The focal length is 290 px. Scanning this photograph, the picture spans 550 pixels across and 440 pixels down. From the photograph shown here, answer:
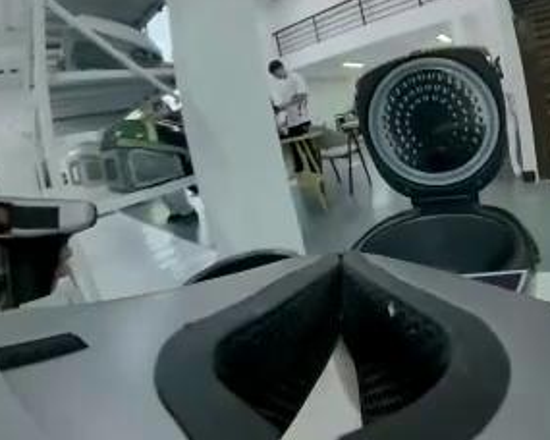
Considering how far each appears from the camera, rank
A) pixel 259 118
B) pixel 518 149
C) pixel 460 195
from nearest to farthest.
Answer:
1. pixel 460 195
2. pixel 259 118
3. pixel 518 149

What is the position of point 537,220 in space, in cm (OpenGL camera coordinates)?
(159.9, -13.9, -141.8)

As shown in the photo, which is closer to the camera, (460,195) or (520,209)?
(460,195)

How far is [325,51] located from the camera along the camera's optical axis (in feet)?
19.202

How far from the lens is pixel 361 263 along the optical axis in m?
0.102

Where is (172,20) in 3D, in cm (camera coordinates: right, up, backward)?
(-40.2, 66.5, -86.5)

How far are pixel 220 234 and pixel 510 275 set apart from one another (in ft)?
3.099

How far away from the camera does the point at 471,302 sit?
0.072m

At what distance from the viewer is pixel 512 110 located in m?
1.724

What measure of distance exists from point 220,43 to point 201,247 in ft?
3.515

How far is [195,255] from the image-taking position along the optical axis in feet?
5.140

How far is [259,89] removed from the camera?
3.168ft

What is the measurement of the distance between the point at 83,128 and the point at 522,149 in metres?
3.100

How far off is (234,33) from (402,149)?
0.744 metres

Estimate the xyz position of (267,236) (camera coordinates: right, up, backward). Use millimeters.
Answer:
(-28, -59, -1080)

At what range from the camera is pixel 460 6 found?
11.730ft

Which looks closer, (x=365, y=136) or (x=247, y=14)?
(x=365, y=136)

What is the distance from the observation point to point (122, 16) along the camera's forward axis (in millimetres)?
1158

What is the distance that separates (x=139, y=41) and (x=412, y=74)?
1033 mm

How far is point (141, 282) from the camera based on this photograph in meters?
1.409

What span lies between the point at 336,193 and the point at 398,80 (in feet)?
9.298

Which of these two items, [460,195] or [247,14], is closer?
[460,195]

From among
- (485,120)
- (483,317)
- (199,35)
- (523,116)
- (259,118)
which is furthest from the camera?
(523,116)
